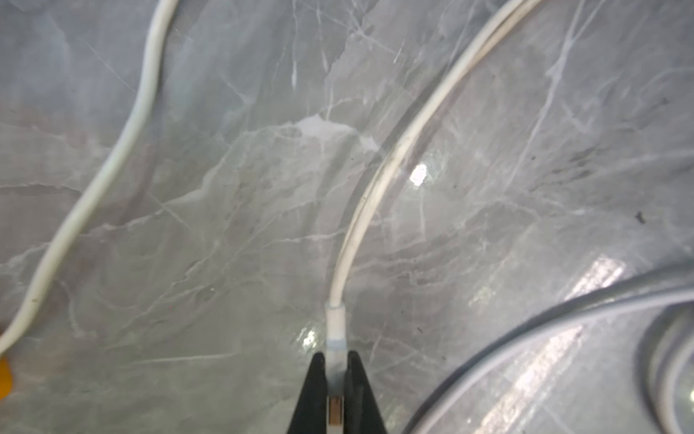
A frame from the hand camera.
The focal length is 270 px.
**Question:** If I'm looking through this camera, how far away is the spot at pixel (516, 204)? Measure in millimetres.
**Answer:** approx. 105 millimetres

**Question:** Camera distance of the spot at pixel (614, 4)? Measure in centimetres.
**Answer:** approx. 9.8 centimetres

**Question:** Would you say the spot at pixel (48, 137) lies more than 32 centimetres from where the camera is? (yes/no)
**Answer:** no

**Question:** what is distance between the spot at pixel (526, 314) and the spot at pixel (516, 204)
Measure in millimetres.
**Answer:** approx. 39 millimetres

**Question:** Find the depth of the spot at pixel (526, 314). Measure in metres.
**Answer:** approx. 0.104 metres

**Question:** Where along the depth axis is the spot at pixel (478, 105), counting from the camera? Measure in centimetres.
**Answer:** approx. 10.8 centimetres

